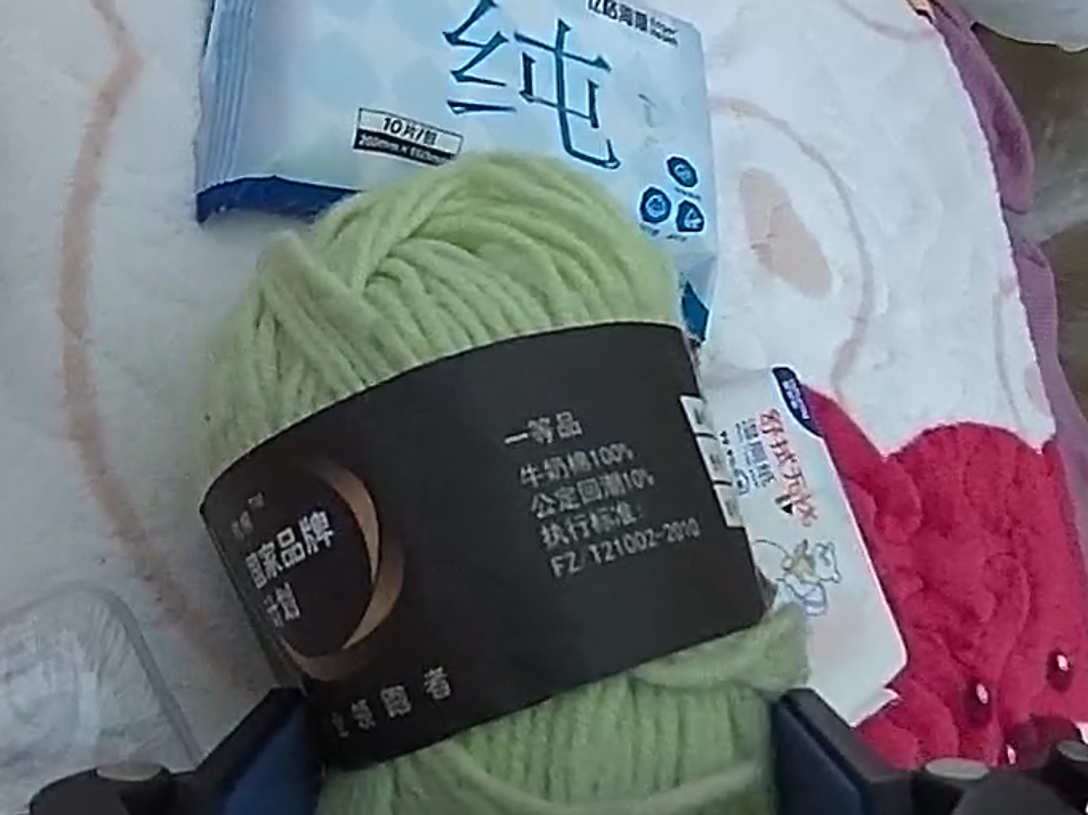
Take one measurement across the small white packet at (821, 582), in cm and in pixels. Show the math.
Actual size ≈ 8.3 cm
Opposite edges: (740, 371), (871, 712)
Size in pixels = √((871 − 740)² + (712 − 371)²) = 365 px
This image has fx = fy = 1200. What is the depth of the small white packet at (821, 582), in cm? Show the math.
Depth = focal length × actual size ÷ size in pixels = 1200 × 8.3 ÷ 365 = 27.3 cm
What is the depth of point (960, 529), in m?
0.320
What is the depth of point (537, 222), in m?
0.154
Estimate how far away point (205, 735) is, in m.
0.183
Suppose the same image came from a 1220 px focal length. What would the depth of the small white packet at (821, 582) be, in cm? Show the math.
Depth = focal length × actual size ÷ size in pixels = 1220 × 8.3 ÷ 365 = 27.7 cm
